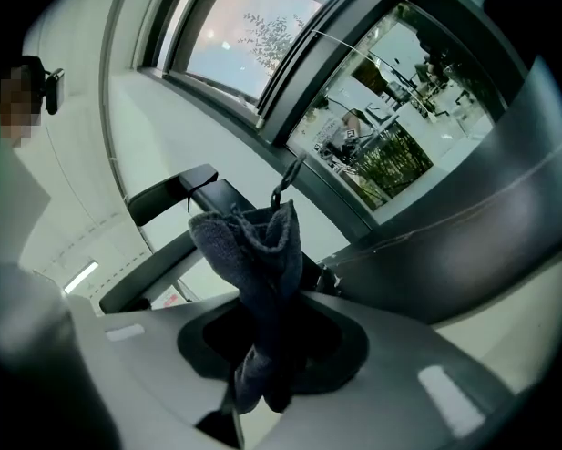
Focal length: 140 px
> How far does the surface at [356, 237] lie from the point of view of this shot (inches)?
Approx. 15.9 in
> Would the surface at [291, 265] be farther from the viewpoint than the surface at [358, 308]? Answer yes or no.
Yes
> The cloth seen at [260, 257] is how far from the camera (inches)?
Approx. 3.2 in
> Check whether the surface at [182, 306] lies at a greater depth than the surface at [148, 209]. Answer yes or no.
No
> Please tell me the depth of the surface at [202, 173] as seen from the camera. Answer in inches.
Approx. 5.1 in
